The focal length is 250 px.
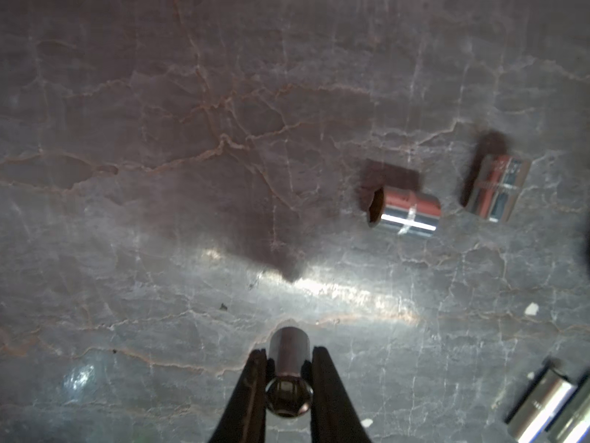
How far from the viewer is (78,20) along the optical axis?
103 millimetres

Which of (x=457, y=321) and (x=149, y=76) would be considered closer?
(x=149, y=76)

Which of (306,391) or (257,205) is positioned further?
(257,205)

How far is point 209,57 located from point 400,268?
0.435 feet

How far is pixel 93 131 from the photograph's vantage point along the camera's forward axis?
0.115 metres

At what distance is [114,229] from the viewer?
12.8cm

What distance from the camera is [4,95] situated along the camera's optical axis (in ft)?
0.363

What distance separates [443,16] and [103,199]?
0.174 metres

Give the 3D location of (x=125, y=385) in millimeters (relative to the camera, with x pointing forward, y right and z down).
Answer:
(156, -108, 98)

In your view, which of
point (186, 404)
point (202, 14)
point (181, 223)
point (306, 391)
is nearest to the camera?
point (306, 391)

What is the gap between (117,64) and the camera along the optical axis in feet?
0.353

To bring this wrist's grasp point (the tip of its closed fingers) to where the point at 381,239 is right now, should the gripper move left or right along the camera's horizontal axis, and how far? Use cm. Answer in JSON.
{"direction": "right", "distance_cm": 4.6}

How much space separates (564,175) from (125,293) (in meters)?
0.232

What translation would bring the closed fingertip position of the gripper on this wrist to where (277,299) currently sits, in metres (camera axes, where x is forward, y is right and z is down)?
(0.043, -0.008, -0.009)

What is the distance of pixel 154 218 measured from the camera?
12.6cm

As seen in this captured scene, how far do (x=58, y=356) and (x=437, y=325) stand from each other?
22.8 centimetres

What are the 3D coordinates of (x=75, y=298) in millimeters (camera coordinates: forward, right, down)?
(139, -126, 41)

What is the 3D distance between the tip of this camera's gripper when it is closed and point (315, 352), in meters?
0.012

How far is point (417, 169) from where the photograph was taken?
12.0 cm

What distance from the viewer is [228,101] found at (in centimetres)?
11.2

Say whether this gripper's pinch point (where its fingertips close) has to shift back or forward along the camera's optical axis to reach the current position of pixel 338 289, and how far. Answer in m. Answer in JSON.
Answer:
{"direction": "forward", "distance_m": 0.042}

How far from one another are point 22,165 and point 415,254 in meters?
0.202

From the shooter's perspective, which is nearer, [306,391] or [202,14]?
[306,391]

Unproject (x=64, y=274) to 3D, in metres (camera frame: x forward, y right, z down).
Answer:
(0.135, -0.129, 0.028)

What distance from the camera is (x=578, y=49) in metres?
0.107

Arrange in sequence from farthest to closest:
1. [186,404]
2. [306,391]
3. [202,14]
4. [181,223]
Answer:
[186,404], [181,223], [202,14], [306,391]

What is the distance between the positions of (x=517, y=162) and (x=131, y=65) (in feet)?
0.555
